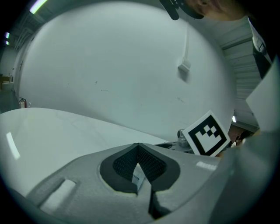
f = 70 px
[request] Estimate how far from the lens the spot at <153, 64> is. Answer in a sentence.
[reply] The spot at <153, 64> has a depth from the camera of 38.7 centimetres.
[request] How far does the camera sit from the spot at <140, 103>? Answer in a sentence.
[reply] The camera sees the spot at <140, 103> at a depth of 42.0 centimetres.
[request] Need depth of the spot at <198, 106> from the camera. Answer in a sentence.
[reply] The z-distance from the camera to the spot at <198, 106> is 49.9 centimetres.
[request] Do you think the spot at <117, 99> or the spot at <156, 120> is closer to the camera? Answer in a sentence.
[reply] Between the spot at <117, 99> and the spot at <156, 120>, the one closer to the camera is the spot at <117, 99>.
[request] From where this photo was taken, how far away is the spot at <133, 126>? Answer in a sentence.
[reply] The distance from the camera to the spot at <133, 126> is 44.2 centimetres.
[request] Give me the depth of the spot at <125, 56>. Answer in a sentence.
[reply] Relative to the camera, the spot at <125, 56> sits at a depth of 35.5 centimetres.
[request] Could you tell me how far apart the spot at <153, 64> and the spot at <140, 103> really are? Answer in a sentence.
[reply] In the real scene, the spot at <153, 64> and the spot at <140, 103> are separated by 28.0 centimetres, point to point.
